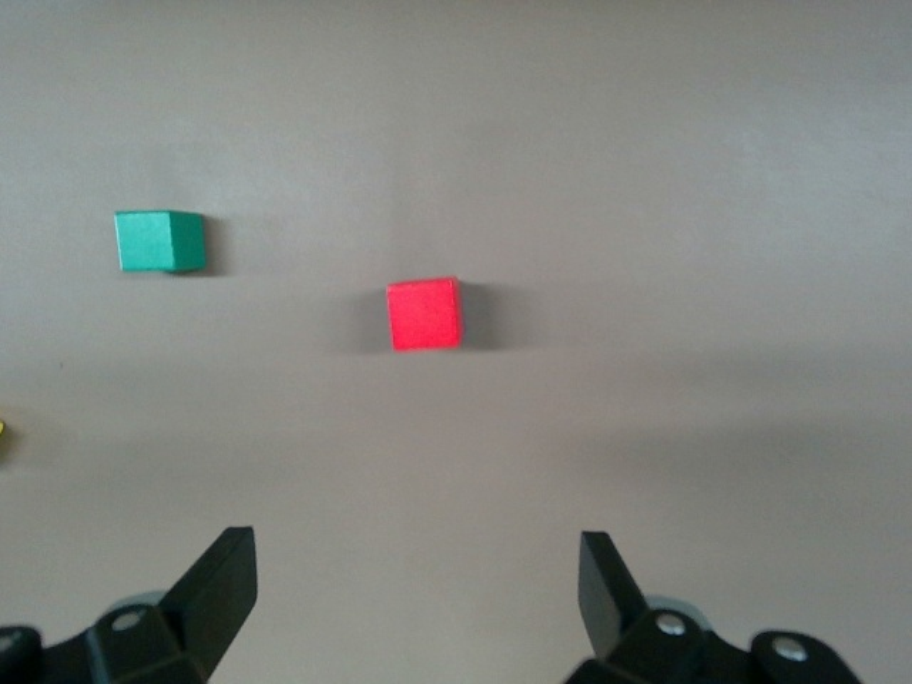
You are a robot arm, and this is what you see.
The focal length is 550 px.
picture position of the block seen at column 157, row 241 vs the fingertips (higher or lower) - higher
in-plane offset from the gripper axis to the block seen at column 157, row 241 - left by 23.7 cm and up by 11.0 cm
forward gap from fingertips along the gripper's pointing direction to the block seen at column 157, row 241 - 30.7 cm
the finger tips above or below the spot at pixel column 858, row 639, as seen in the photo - above
